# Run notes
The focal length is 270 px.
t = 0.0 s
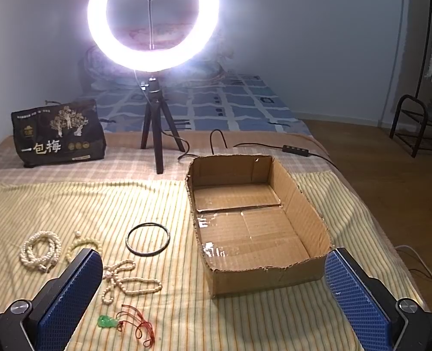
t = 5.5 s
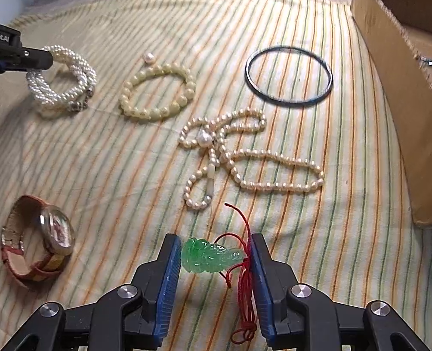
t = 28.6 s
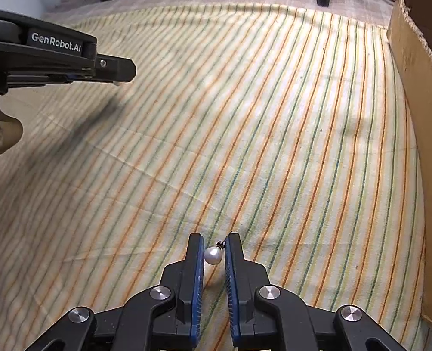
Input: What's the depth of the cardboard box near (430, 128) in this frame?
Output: 0.12 m
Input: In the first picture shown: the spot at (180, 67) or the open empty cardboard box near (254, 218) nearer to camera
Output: the open empty cardboard box near (254, 218)
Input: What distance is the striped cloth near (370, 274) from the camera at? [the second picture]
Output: 0.12 m
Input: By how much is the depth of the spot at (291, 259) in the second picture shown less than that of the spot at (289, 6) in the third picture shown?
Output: 0.10 m
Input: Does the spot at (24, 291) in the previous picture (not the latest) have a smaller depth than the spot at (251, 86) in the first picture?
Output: yes
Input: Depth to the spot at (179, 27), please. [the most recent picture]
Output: 0.25 m
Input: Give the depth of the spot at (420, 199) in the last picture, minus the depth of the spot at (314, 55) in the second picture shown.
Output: -0.07 m
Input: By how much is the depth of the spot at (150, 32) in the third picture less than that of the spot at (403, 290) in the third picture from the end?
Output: 0.05 m
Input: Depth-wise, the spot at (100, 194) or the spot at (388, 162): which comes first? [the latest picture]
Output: the spot at (388, 162)
